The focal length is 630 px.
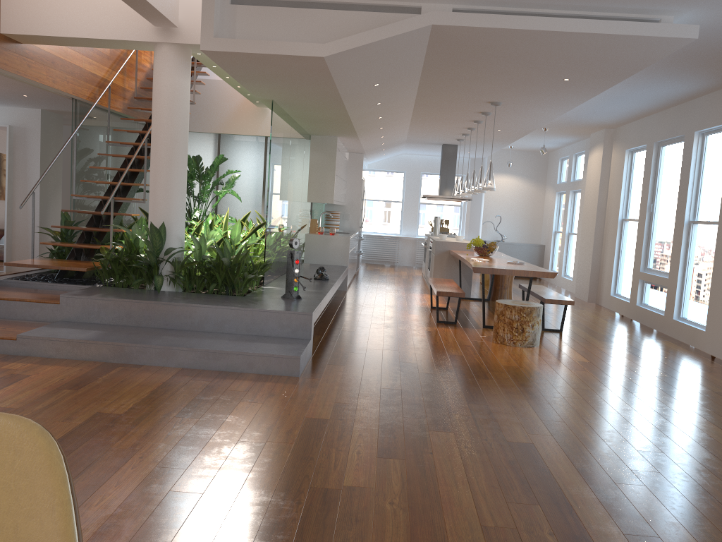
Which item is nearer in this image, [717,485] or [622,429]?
[717,485]

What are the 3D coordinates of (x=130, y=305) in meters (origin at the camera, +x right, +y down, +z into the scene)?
(-1.89, 0.29, 5.12)

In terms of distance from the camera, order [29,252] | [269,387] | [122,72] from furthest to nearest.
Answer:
[29,252]
[122,72]
[269,387]

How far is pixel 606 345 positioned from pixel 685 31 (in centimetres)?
327

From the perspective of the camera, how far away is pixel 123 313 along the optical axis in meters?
5.13

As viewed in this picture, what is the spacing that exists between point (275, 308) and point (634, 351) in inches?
143

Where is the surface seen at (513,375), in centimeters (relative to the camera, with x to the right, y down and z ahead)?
(121, 83, 496)

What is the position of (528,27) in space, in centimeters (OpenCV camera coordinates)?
(115, -166, 428)

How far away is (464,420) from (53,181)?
7950mm

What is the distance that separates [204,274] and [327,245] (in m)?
3.74

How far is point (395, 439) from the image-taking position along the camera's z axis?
3394mm

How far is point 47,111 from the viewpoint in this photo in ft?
29.7

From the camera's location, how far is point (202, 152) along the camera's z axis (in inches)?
392

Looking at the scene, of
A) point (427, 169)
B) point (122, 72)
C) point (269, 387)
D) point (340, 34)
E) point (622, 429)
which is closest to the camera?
point (622, 429)

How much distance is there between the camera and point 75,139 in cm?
686

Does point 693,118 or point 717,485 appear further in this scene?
point 693,118

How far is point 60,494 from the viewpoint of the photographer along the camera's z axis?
1300 mm

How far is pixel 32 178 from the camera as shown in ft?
29.5

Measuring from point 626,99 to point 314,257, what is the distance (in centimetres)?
469

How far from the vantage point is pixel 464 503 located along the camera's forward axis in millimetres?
2690

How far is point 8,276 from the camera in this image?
5991 mm

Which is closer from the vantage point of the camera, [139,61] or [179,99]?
[179,99]

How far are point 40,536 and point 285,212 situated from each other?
6.40 meters
